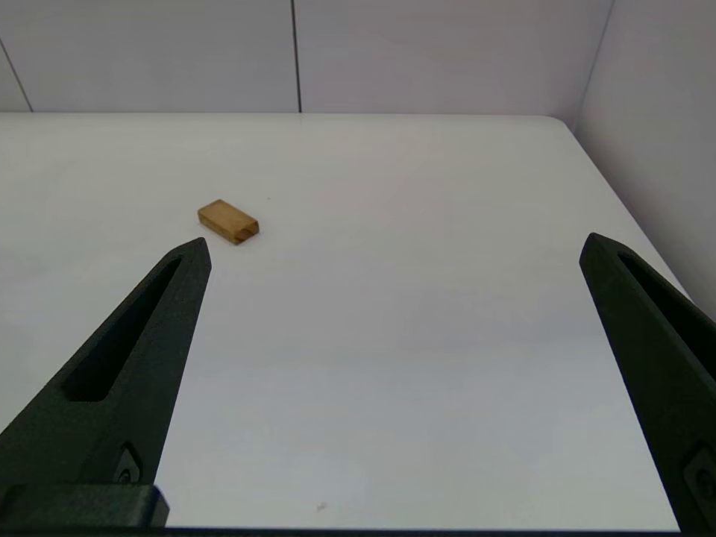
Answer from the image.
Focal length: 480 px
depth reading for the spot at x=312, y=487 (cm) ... 25.8
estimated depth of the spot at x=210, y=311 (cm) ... 36.7
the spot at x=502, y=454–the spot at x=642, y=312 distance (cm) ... 20.4
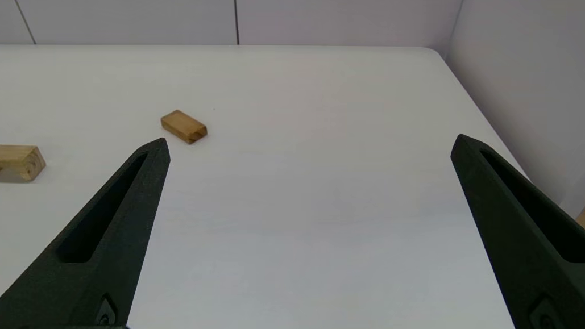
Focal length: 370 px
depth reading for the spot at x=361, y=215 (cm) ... 34.7
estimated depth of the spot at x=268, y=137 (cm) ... 44.4
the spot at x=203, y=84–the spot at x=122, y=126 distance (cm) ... 14.4
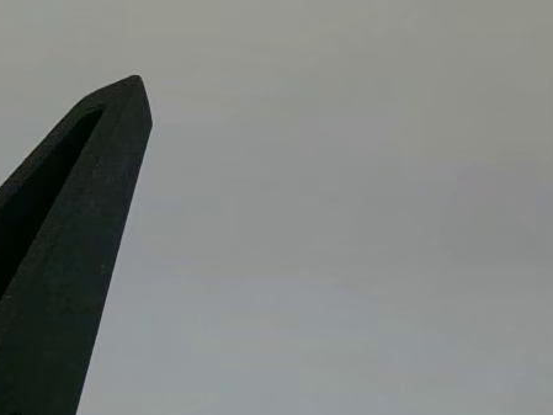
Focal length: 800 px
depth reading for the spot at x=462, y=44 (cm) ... 44.3
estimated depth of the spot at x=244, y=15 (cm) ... 47.4
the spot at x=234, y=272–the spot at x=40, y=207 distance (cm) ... 23.1
